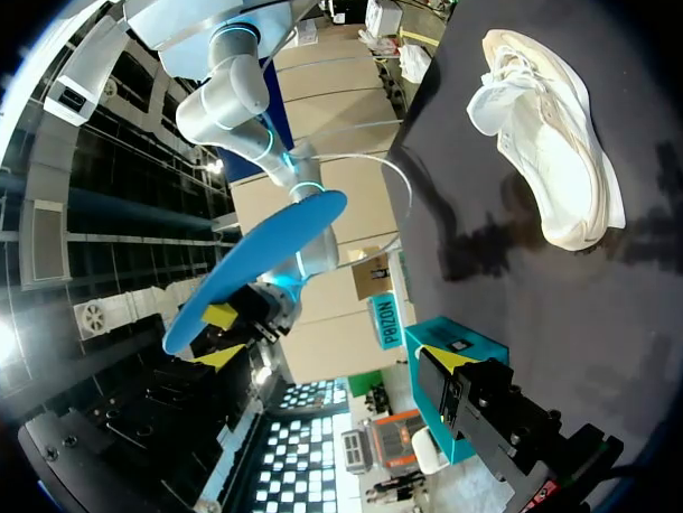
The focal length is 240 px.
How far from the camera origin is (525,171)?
18.3 centimetres

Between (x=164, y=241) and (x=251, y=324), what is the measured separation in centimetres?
609.2

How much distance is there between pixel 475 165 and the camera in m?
0.390

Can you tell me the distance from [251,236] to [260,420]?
8512mm

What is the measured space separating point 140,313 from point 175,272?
5.473ft

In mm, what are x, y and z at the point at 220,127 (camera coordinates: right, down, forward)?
(-228, -246, 357)

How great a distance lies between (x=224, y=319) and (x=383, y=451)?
3138mm

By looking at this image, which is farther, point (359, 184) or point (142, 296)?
point (142, 296)

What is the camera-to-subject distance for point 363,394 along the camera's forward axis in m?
6.395

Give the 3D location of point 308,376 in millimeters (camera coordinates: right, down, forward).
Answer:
(-392, 1452, 2579)

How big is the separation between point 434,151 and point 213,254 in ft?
24.700

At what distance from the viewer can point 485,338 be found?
456 mm

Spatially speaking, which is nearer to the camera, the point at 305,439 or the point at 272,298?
the point at 272,298

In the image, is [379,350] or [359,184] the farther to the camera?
[379,350]

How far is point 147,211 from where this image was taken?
12.610ft

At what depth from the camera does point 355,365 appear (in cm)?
259.8

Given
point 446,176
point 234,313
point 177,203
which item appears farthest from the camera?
point 177,203

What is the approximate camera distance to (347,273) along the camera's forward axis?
2.430 meters

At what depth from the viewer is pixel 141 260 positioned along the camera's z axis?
3.880 meters

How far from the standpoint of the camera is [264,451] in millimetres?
5266

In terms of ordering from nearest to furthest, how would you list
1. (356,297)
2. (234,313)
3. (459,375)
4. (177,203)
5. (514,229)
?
1. (459,375)
2. (234,313)
3. (514,229)
4. (356,297)
5. (177,203)

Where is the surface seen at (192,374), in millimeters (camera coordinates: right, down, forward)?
(-51, 40, 61)

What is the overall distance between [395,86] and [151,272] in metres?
5.811
